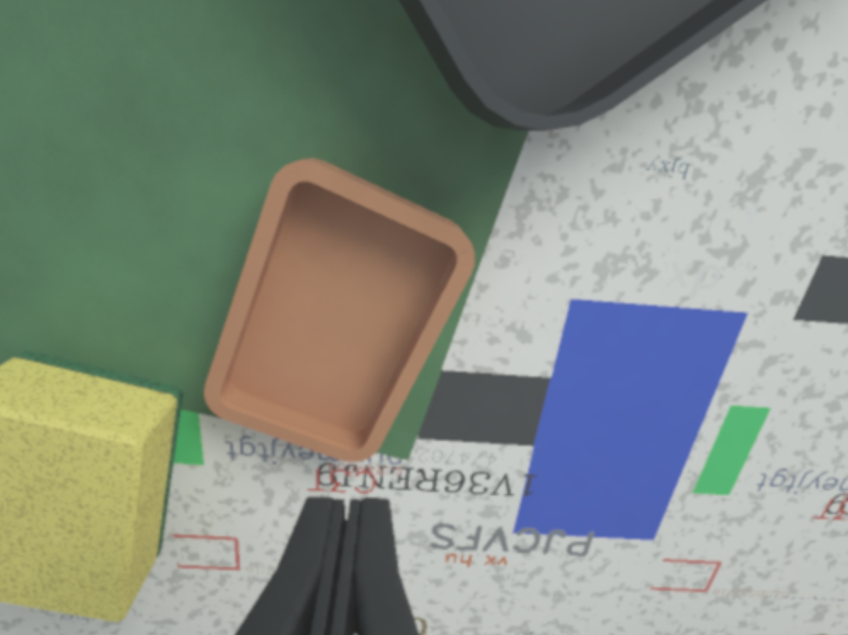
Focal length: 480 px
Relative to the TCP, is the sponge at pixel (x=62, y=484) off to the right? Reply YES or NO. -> NO
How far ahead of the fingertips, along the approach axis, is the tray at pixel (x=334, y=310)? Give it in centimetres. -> 11cm
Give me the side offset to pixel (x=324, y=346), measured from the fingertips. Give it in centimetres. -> left 2cm
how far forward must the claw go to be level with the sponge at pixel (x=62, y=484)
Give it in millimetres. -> 63mm
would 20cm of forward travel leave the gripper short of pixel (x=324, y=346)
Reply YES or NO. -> NO
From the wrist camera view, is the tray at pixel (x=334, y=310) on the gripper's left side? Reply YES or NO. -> YES
